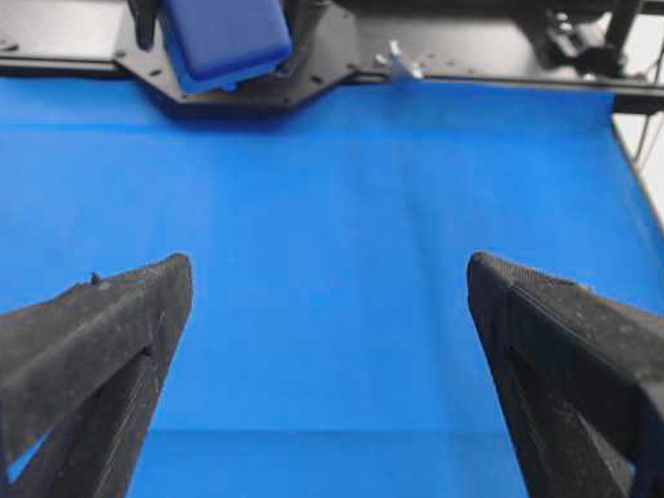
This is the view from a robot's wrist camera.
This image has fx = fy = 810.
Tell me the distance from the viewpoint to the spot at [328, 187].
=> ~0.589 m
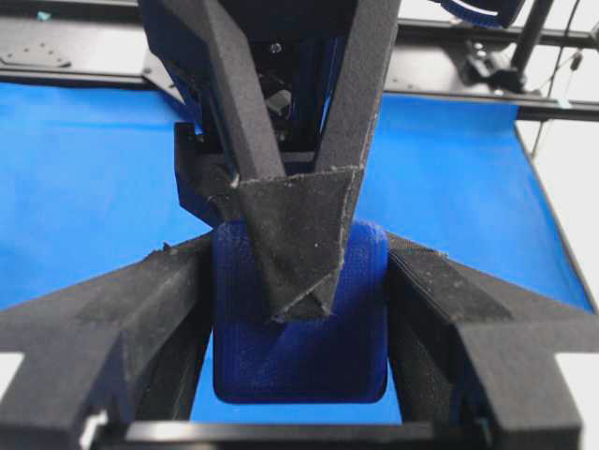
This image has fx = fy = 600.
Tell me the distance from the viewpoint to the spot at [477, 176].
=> ~0.595 m
